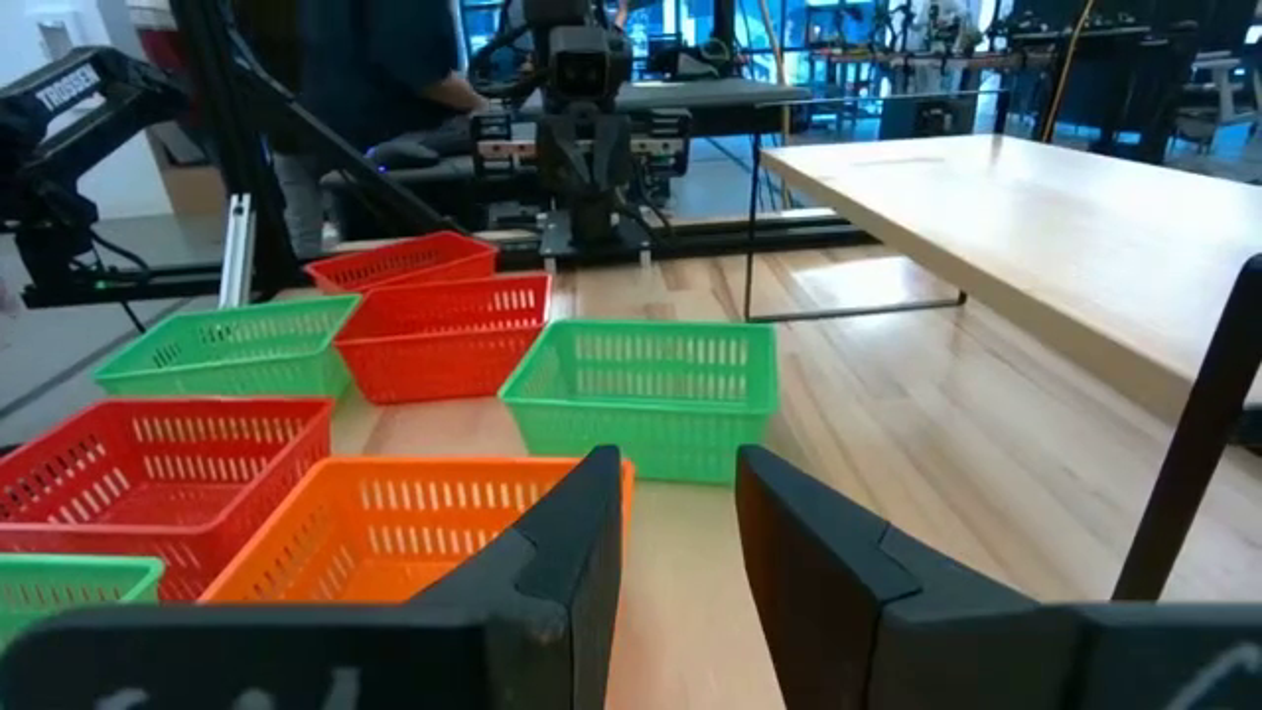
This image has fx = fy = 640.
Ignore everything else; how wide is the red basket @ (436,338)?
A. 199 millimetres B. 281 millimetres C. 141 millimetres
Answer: C
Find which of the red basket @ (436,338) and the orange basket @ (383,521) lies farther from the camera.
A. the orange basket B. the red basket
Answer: B
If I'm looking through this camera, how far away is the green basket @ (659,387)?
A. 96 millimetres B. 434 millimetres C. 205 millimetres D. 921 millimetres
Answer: B
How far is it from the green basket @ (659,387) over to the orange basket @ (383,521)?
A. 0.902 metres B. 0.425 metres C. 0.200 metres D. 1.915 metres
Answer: C
